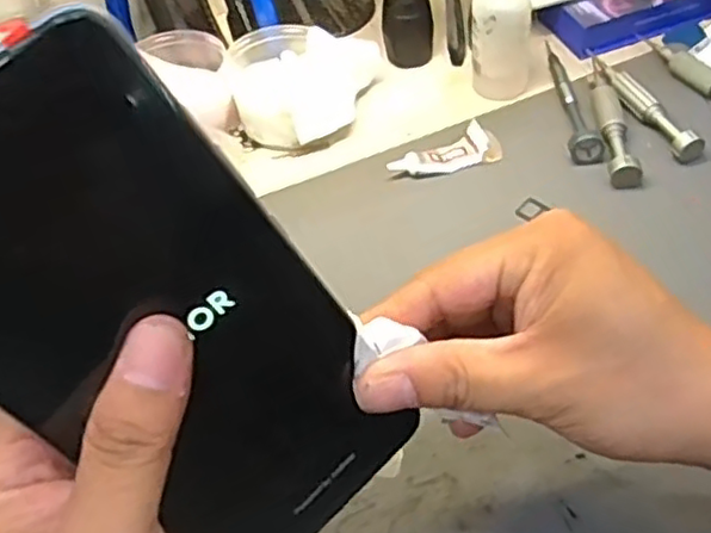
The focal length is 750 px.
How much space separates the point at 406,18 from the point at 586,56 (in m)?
0.122

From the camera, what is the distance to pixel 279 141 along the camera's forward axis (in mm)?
447

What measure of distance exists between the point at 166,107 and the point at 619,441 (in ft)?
0.496

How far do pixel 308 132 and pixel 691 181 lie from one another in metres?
0.217

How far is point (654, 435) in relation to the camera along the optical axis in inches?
8.29

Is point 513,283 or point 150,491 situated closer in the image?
point 150,491

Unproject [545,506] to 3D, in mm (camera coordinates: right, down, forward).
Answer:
(75, 93, 297)

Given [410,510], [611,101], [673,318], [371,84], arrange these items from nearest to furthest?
[673,318] < [410,510] < [611,101] < [371,84]

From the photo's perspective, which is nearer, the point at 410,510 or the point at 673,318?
the point at 673,318

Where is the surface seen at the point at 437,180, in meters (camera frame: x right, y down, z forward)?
(0.046, -0.048, 0.417)

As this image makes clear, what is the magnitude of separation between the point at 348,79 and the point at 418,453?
24.2cm

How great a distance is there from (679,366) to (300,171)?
269 mm

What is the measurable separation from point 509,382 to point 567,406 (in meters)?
0.017

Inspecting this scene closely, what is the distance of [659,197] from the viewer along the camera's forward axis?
0.393 meters

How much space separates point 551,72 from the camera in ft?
1.545

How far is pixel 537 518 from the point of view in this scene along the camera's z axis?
0.294 metres

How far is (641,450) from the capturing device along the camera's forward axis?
0.698 feet

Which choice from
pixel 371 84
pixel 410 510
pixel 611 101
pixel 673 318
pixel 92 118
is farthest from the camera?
pixel 371 84

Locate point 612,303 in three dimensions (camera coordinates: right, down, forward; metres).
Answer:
(0.073, 0.011, 0.211)

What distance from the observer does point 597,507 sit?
29.4 cm

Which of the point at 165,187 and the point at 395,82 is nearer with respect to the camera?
the point at 165,187

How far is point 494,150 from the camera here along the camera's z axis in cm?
42.4

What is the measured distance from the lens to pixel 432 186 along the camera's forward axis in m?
0.417
